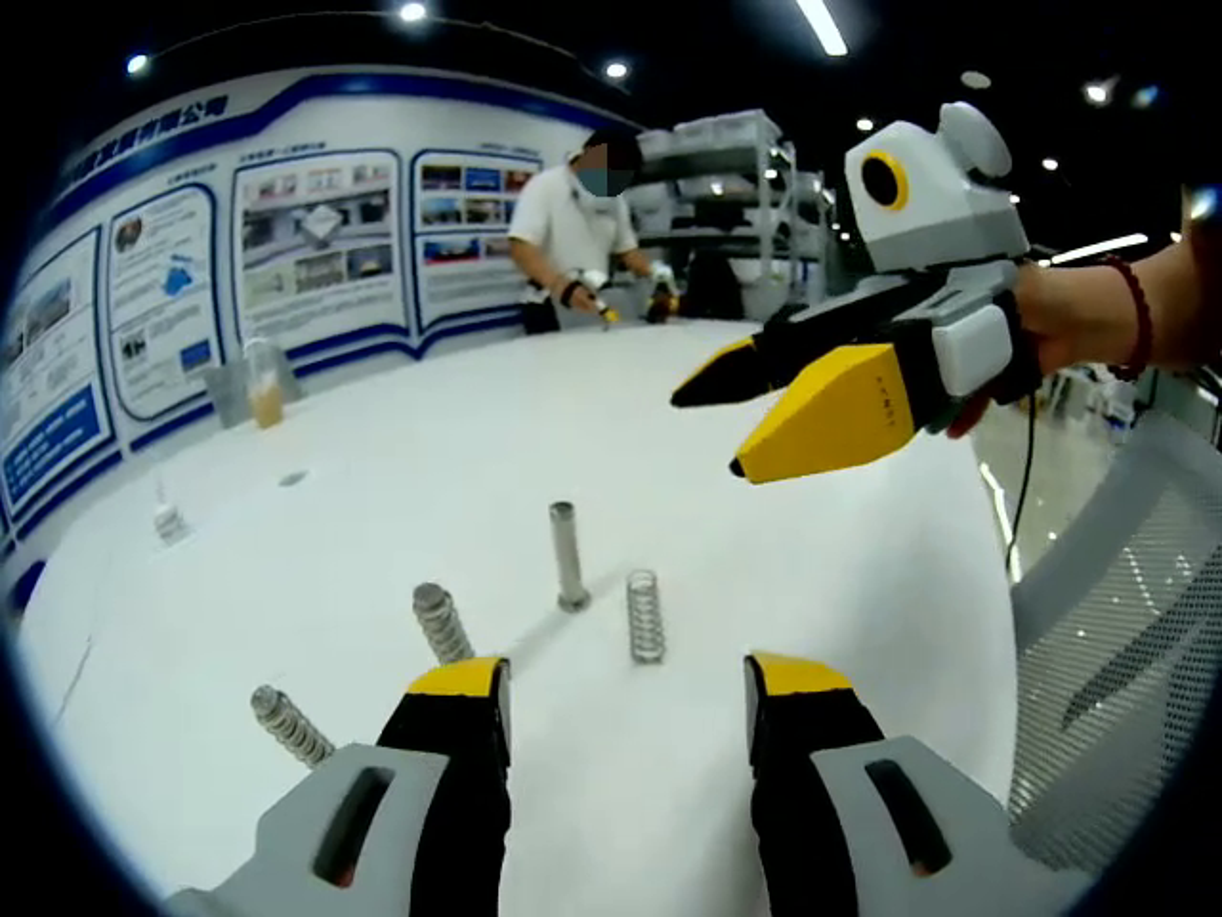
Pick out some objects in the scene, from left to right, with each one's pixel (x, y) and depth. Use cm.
- metal spring: [434, 608], 12.7 cm
- metal spring: [646, 627], 17.7 cm

